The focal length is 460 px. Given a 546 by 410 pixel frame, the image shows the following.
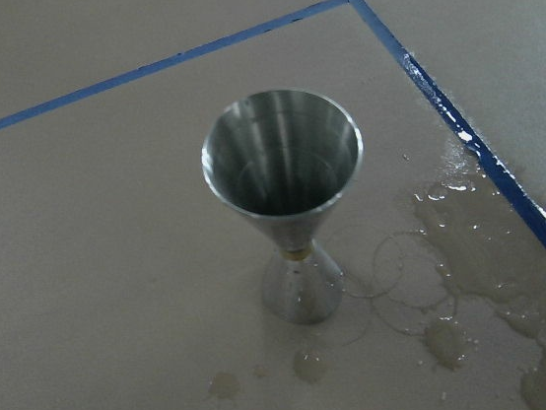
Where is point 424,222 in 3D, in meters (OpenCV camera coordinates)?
(0.080, 0.009, 0.245)

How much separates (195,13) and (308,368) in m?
0.275

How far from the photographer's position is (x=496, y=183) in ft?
0.825

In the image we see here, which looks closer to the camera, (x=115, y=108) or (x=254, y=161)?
(x=254, y=161)

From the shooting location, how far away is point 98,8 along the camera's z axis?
37.1 centimetres

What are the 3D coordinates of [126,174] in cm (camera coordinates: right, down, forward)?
(-9.1, -1.9, 28.4)

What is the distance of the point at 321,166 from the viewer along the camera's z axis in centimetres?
16.3

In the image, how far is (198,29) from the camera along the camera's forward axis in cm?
34.4

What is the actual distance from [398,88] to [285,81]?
73mm

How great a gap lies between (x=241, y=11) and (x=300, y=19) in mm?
46

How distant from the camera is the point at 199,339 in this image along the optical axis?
0.748ft

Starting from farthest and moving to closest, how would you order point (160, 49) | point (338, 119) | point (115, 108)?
point (160, 49) > point (115, 108) > point (338, 119)

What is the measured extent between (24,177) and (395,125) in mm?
237

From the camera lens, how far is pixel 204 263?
0.814ft

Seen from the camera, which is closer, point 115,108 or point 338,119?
point 338,119

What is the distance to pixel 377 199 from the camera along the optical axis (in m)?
0.255

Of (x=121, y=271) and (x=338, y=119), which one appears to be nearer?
(x=338, y=119)

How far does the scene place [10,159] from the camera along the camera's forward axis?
30.2cm

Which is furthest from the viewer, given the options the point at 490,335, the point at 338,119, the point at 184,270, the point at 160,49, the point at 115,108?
the point at 160,49

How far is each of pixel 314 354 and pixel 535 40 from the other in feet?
0.806

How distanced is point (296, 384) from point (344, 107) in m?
0.167

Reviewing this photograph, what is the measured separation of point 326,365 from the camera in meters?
0.215

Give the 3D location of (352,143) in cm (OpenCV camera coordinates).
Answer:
(2.4, -1.9, 14.1)
